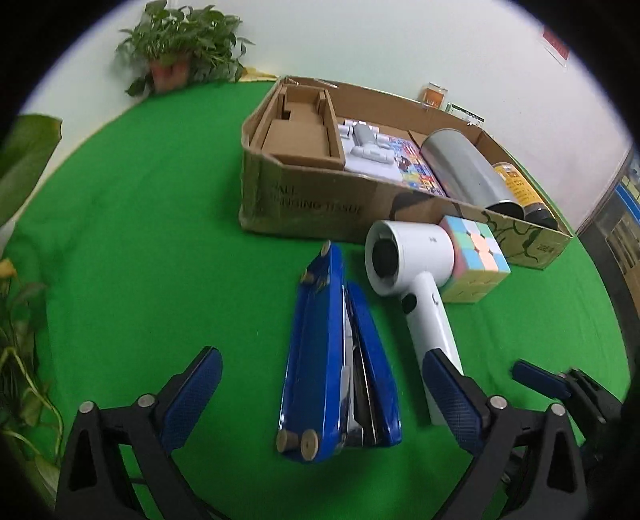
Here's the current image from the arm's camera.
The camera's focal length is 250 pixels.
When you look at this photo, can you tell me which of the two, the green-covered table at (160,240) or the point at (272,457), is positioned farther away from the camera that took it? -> It would be the green-covered table at (160,240).
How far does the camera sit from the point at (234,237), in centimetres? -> It's about 20.2 centimetres away.
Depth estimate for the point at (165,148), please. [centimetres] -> 28.8 centimetres.
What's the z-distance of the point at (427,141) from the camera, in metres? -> Looks like 0.268 metres.
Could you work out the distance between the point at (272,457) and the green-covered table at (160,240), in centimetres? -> Straight line: 19.6 centimetres.
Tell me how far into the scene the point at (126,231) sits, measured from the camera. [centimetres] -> Estimated at 18.6 centimetres.
